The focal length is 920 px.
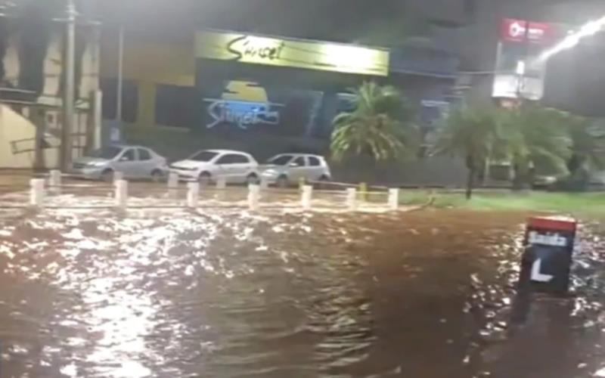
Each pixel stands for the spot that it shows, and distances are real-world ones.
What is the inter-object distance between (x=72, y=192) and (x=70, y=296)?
13.8 m

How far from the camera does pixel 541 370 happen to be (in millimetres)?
8812

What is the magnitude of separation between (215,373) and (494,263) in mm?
9479

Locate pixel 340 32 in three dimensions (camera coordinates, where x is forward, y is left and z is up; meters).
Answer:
(43.72, -1.82, 7.50)

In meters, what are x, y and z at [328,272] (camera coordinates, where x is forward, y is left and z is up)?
(14.13, -0.40, -1.29)

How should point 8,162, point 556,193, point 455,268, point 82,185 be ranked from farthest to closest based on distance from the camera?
point 556,193 > point 8,162 > point 82,185 > point 455,268

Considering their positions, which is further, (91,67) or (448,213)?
(91,67)

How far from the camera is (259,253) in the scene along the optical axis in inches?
619

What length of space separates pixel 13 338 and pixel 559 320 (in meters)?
6.53

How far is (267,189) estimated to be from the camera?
3062 centimetres

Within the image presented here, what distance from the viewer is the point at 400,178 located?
40.8 metres

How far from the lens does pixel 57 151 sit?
33438 millimetres

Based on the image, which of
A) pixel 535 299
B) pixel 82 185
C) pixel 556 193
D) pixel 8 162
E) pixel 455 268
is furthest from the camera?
pixel 556 193

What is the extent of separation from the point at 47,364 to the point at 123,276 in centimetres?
460

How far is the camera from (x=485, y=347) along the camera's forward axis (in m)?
9.65

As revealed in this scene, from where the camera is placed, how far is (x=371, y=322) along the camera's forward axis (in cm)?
1057

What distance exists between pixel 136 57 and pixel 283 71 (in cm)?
733

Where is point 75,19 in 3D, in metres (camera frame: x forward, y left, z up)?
(30.66, 7.61, 5.69)

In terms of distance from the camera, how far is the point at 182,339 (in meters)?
9.18

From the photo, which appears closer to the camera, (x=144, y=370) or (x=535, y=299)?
(x=144, y=370)

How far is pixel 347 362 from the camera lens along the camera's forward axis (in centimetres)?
867

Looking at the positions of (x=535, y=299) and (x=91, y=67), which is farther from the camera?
(x=91, y=67)

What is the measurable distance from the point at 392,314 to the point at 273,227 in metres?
8.67
